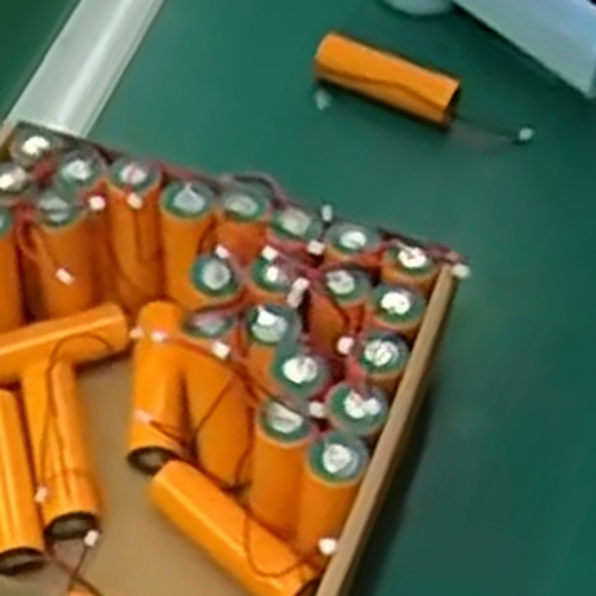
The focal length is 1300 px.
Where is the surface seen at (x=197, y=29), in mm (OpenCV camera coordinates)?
(-62, -165, 804)

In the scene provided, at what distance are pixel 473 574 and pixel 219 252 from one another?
219mm

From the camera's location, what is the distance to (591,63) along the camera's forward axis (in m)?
0.620

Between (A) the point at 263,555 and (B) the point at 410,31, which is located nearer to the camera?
(A) the point at 263,555

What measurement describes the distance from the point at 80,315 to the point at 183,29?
342mm

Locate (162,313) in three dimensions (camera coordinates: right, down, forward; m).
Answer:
(-0.056, 0.006, 0.533)

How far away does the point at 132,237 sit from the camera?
0.506m

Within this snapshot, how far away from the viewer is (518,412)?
0.560 meters

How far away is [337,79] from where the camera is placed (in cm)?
64.0

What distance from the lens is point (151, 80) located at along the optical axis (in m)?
0.874

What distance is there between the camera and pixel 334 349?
45.8 cm

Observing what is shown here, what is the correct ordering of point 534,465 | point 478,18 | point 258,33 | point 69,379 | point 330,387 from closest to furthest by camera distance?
1. point 330,387
2. point 69,379
3. point 534,465
4. point 478,18
5. point 258,33

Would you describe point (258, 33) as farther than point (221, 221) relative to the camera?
Yes

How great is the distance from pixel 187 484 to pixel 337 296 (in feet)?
0.295

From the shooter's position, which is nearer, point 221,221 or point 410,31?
point 221,221

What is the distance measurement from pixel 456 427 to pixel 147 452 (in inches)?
5.58

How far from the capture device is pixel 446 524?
0.587m

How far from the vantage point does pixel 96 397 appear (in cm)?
52.5

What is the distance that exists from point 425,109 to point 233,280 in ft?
0.635

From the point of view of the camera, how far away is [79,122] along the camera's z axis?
0.912m

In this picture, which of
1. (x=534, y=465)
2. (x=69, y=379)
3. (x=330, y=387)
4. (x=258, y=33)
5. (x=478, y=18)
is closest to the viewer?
(x=330, y=387)

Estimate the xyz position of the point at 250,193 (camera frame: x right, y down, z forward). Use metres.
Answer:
(-0.019, -0.040, 0.504)

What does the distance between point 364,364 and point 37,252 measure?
0.137m
